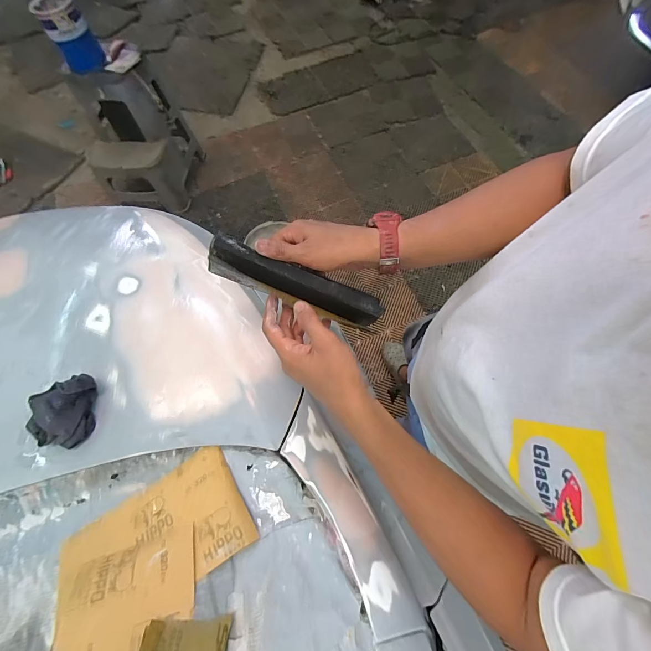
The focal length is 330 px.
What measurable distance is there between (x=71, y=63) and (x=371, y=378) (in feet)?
5.936

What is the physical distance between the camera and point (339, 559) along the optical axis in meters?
0.392

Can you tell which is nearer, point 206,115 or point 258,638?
point 258,638

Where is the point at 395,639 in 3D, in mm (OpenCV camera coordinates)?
(69, 311, 327)

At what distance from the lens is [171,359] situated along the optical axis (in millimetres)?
552

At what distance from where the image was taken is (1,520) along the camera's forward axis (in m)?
0.451

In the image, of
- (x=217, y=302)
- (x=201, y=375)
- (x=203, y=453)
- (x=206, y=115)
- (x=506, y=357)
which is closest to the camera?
(x=506, y=357)

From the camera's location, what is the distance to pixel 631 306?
0.632ft

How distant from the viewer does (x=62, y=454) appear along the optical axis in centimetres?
46.8

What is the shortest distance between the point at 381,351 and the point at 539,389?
128.1 cm

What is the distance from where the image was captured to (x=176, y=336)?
1.905 feet

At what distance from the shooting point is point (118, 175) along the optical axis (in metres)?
1.631

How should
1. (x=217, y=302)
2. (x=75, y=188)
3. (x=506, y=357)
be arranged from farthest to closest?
1. (x=75, y=188)
2. (x=217, y=302)
3. (x=506, y=357)

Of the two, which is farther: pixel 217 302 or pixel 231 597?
pixel 217 302

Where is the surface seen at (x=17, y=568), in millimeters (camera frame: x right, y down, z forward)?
(-390, 308, 418)

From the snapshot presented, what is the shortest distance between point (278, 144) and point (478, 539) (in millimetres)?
2330

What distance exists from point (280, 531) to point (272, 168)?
202.6 cm

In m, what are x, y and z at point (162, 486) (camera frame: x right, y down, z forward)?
(-0.226, 0.224, 0.458)

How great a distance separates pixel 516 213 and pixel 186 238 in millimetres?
654

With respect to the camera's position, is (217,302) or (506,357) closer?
(506,357)

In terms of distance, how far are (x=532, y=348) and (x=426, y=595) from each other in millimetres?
380

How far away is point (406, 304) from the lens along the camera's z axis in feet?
5.276

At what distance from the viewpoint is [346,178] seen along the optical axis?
1.954 metres
